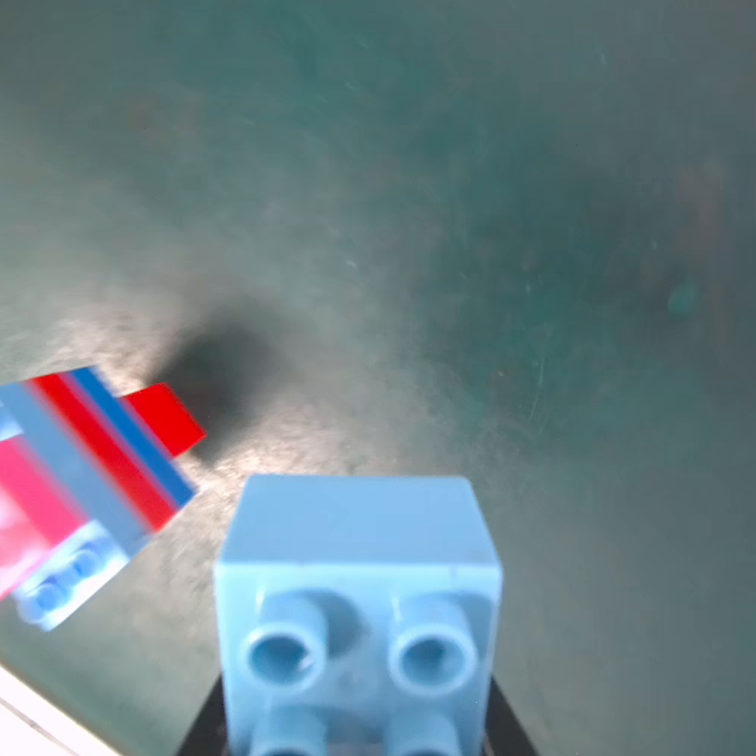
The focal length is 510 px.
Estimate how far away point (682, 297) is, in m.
0.227
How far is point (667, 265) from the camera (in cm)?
22.6
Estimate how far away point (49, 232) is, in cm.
24.6
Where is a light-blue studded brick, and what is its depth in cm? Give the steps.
Position in the image: (360, 570)
Opposite edges: (220, 637), (494, 639)
Span in pixels = √((494 − 220)² + (639 − 637)²) = 274 px
Actual span ≈ 3.2 cm
Distance = focal length × actual span ÷ span in pixels = 510 × 3.2 ÷ 274 = 6.0 cm
